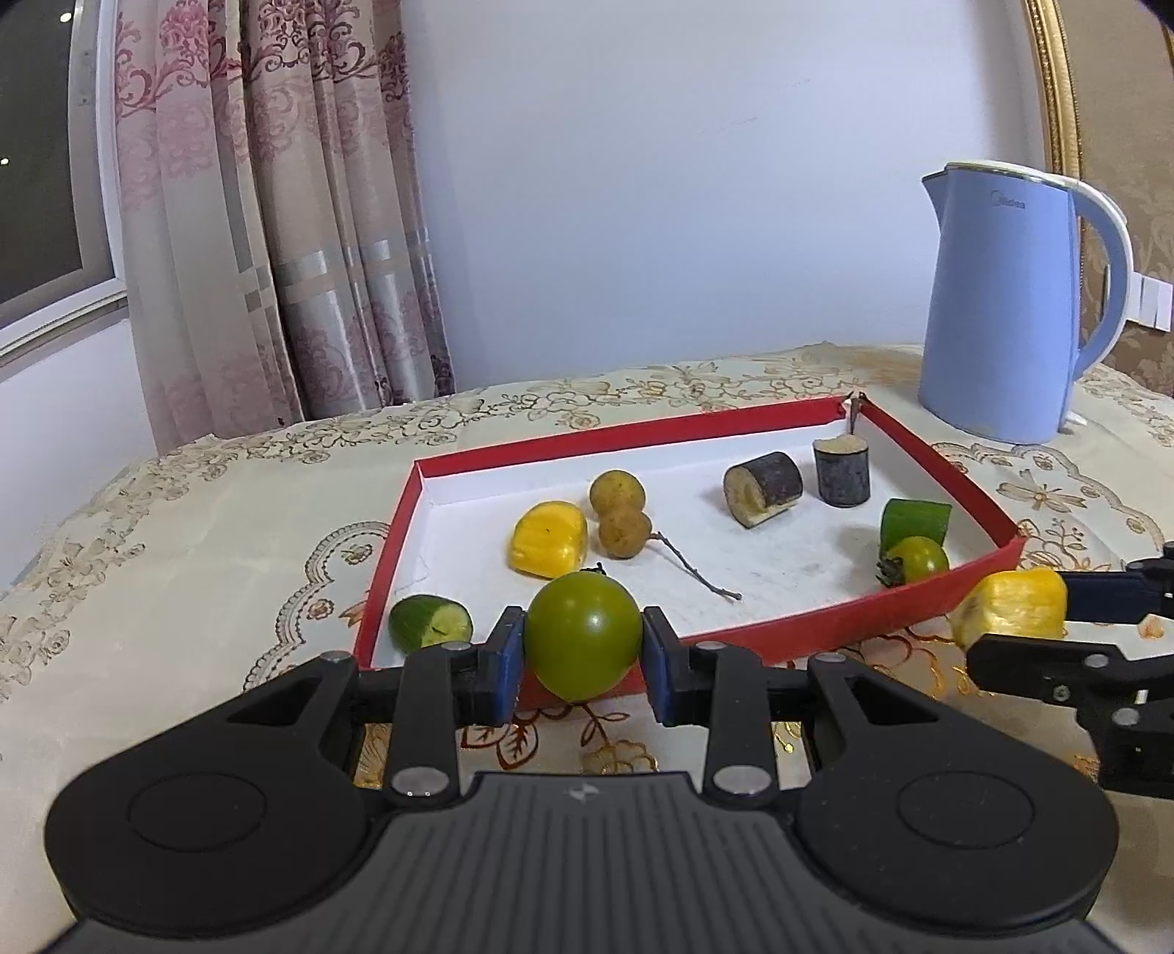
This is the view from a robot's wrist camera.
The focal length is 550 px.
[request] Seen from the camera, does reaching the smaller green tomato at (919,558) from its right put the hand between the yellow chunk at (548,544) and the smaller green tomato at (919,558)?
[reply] no
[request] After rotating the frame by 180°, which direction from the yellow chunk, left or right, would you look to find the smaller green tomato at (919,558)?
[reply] left
